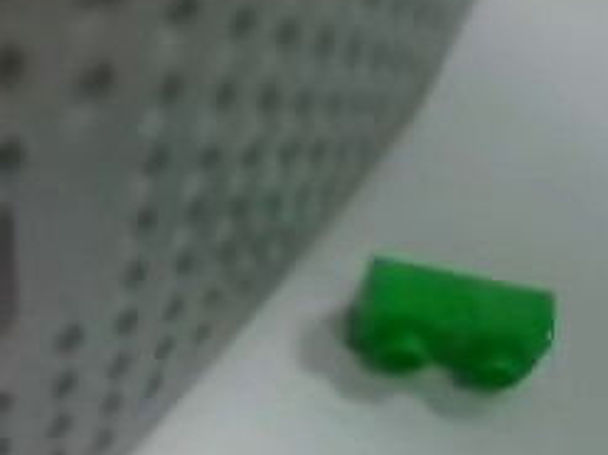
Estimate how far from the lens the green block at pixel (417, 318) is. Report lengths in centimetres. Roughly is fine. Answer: 24
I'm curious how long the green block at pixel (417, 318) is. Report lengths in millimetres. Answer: 32
